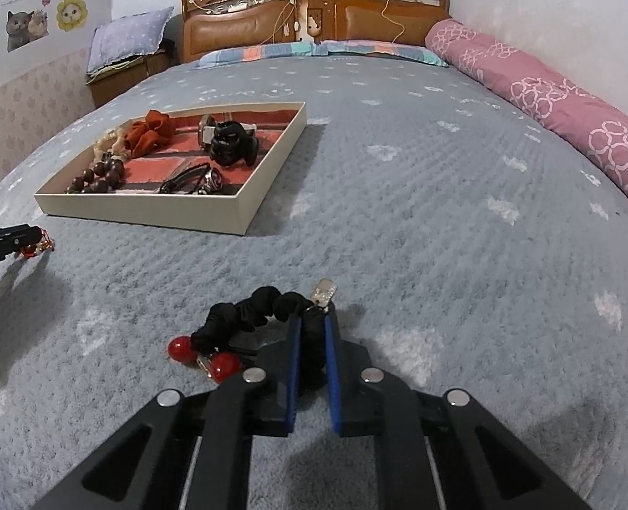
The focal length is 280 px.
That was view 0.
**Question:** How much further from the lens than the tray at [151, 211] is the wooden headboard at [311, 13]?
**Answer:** 103.1 cm

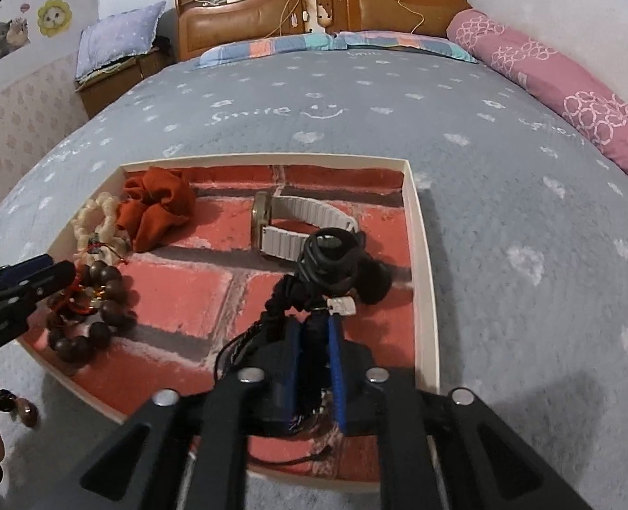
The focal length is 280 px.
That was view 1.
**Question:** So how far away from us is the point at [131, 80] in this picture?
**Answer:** 113.4 cm

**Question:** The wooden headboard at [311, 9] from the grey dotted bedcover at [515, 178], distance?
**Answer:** 151.4 cm

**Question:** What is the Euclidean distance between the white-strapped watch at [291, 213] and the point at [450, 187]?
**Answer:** 16.0 cm

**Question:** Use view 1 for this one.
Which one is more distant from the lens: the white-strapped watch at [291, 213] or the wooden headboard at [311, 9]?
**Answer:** The wooden headboard

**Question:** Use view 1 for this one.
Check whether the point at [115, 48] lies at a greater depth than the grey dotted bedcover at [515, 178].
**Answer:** Yes

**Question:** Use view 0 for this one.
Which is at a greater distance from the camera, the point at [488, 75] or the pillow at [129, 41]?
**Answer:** The pillow at [129, 41]

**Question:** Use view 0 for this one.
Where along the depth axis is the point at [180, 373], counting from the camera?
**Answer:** 12.8 cm

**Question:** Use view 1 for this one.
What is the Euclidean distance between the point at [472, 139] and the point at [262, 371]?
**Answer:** 39.7 cm

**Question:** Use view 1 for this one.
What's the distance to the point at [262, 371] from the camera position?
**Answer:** 7.8 cm

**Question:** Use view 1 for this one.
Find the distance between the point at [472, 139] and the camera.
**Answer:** 32.6 cm

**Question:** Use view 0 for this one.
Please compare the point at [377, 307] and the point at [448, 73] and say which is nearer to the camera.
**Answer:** The point at [377, 307]

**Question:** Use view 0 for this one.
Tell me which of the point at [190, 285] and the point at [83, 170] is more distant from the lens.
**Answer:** The point at [83, 170]

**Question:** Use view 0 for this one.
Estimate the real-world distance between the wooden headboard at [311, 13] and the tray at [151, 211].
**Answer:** 176.1 cm

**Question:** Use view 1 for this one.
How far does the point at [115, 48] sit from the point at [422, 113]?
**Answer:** 175.6 cm

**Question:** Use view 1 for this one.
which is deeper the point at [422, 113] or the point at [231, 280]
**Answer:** The point at [422, 113]

